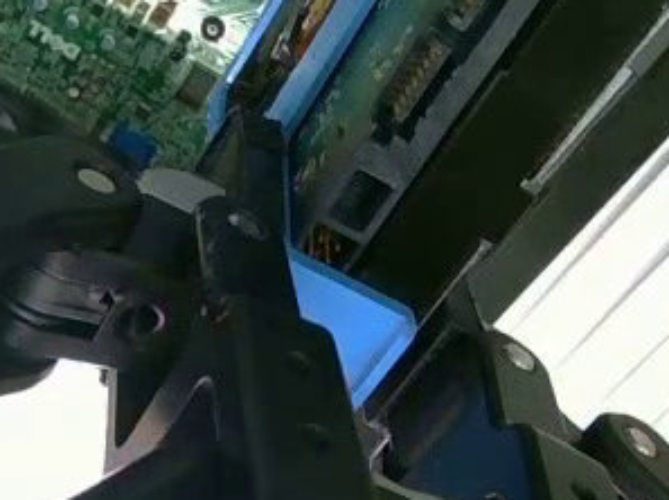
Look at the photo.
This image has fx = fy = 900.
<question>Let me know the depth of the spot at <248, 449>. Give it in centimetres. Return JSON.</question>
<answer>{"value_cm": 7.5}</answer>
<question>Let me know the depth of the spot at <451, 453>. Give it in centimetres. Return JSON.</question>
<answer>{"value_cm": 11.6}</answer>
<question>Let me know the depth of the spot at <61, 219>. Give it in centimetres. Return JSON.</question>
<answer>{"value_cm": 9.6}</answer>
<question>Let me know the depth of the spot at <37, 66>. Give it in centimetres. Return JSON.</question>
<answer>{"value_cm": 42.7}</answer>
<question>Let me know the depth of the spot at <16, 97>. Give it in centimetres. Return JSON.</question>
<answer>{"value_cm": 37.8}</answer>
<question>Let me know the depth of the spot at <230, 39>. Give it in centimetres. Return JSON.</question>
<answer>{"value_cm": 42.4}</answer>
